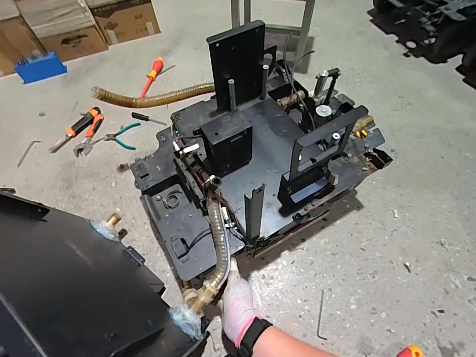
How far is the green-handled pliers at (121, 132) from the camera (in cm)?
89.8
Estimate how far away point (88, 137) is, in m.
0.898
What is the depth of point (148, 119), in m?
0.927
